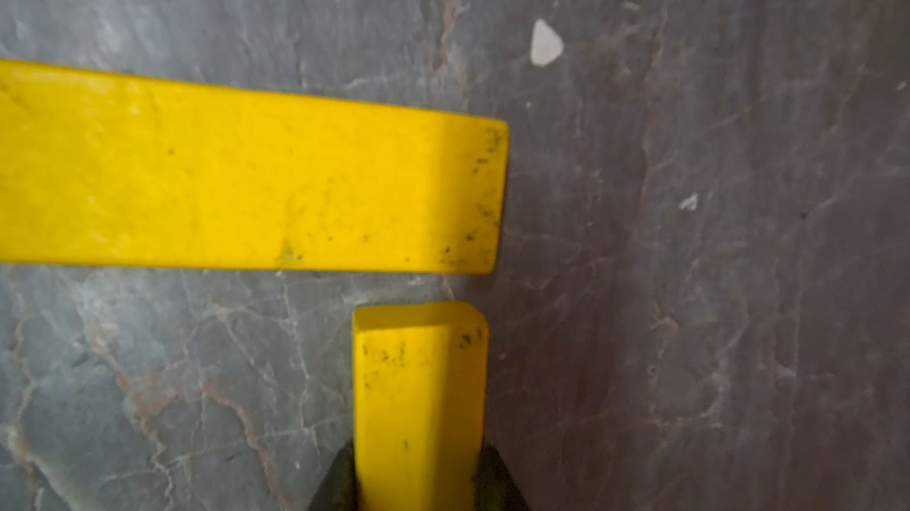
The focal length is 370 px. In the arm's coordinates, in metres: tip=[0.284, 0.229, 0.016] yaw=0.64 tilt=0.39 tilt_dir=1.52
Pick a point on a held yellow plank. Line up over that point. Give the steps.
Held yellow plank: at (420, 372)
Where the gripper would land: (413, 472)
Gap right in the image: about -0.001 m
Gap up in the image: about 0.029 m
Image right, in the arm's axes = (cos(yaw), sin(yaw)) = (cos(0.64), sin(0.64)) = (0.802, 0.597)
Image up, in the arm's axes = (-sin(yaw), cos(yaw)) = (-0.597, 0.802)
Move = gap right * image right + gap up * image up = -0.001 * (0.802, 0.597) + 0.029 * (-0.597, 0.802) = (-0.018, 0.023) m
New position = tip + move = (0.284, 0.229) + (-0.018, 0.023) = (0.266, 0.252) m
Distance to move = sqrt((-0.018)^2 + 0.023^2) = 0.029 m
Lined up already (within 0.02 m)? 0.029 >= 0.02, so no
